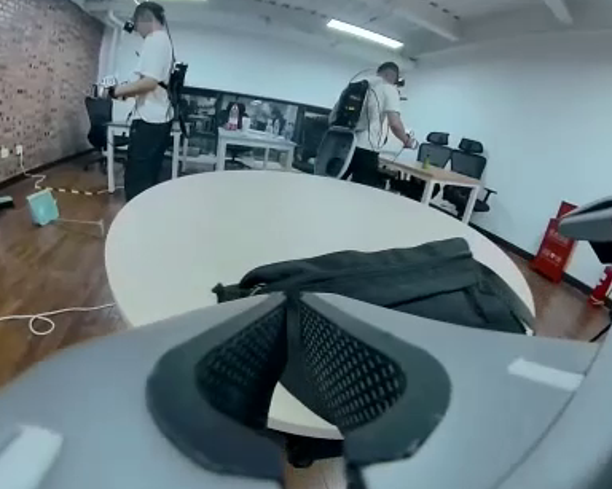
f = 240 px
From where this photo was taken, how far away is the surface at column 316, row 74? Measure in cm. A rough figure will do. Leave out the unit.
379

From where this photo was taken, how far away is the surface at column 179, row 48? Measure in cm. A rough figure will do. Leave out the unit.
284

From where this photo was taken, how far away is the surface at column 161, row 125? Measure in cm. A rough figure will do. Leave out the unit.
118

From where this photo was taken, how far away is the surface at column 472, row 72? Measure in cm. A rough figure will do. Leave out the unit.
250

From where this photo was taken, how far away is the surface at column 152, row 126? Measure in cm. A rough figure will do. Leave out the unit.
115

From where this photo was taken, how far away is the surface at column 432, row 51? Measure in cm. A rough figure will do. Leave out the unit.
291

